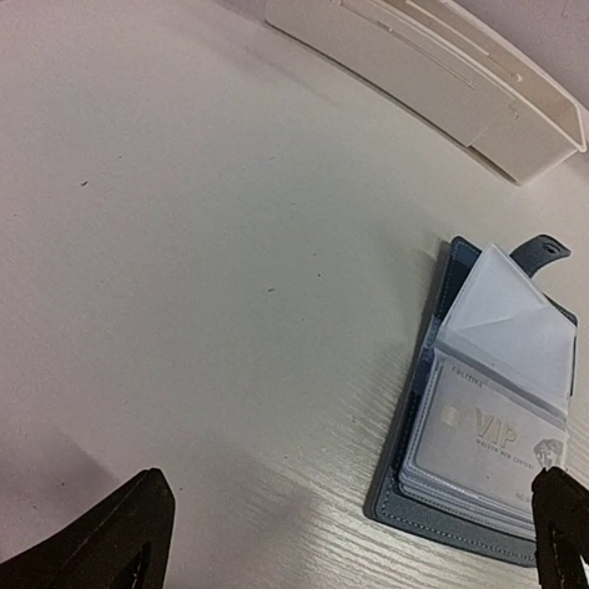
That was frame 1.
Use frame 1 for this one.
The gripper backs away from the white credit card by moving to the left.
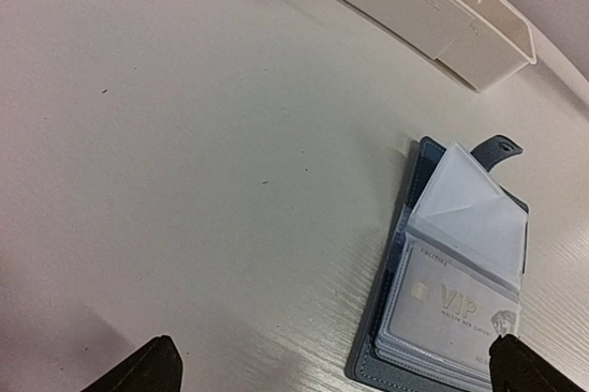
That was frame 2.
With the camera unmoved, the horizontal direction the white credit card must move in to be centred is left.
